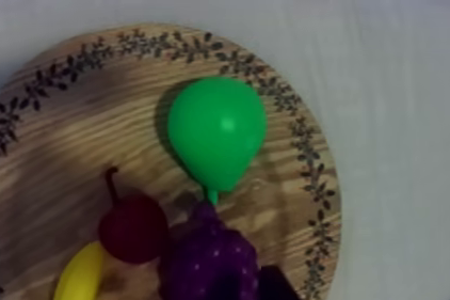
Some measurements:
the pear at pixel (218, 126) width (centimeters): 7.1
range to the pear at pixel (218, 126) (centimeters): 27.5
